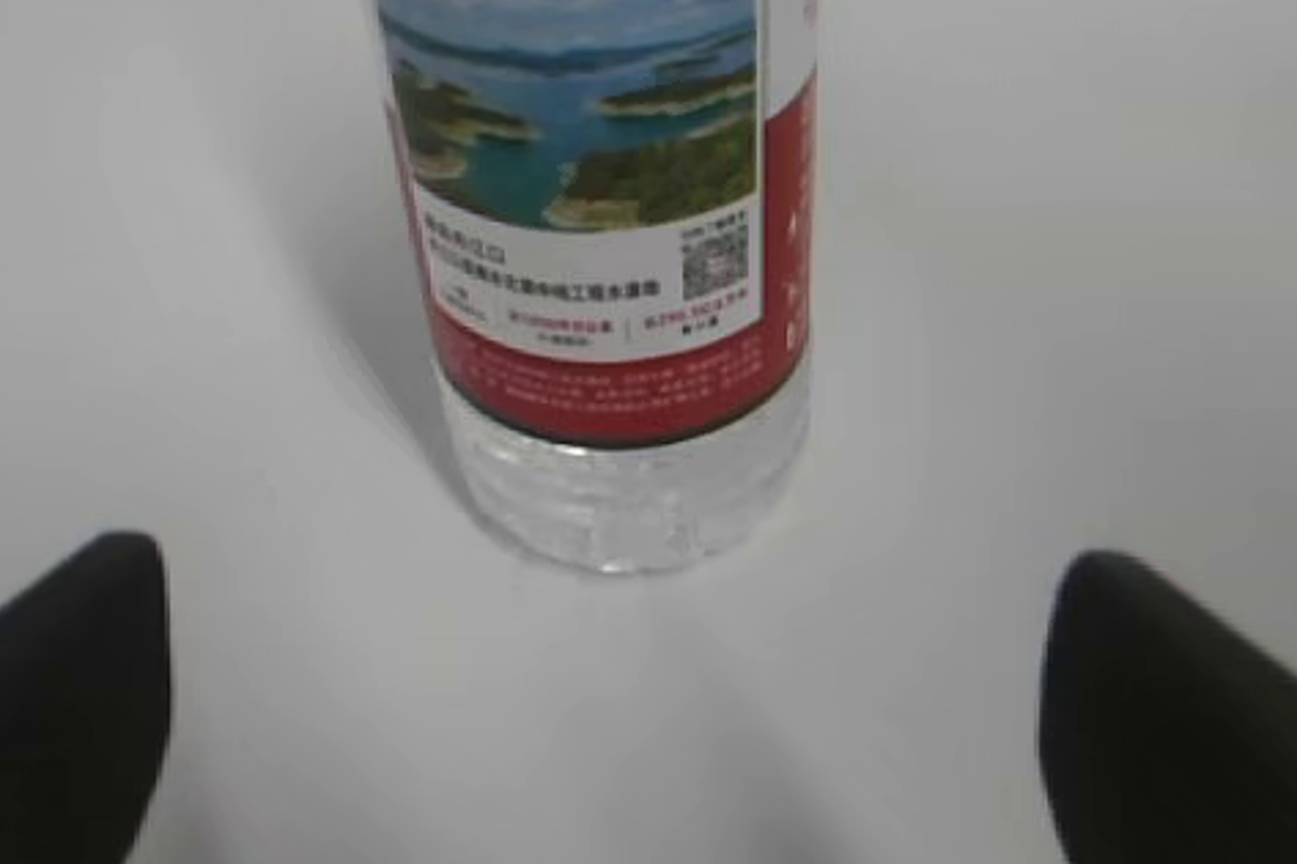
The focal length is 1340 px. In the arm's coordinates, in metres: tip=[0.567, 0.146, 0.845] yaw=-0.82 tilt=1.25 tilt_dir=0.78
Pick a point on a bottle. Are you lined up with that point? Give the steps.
Bottle: at (596, 212)
Where the gripper would land if it went straight down: below the picture
Error right in the picture ≈ -0.003 m
Error up in the picture ≈ 0.063 m
Picture right, in the arm's axes = (cos(yaw), sin(yaw)) = (cos(-0.82), sin(-0.82)) = (0.682, -0.731)
Picture up, in the arm's axes = (-sin(yaw), cos(yaw)) = (0.731, 0.682)
Move = error right * picture right + error up * picture up = -0.003 * (0.682, -0.731) + 0.063 * (0.731, 0.682) = (0.044, 0.045) m
Goal = tip + move = (0.567, 0.146) + (0.044, 0.045) = (0.611, 0.191) m
Distance to move = sqrt(0.044^2 + 0.045^2) = 0.063 m
Lined up (within 0.02 m)? 0.063 >= 0.02, so no
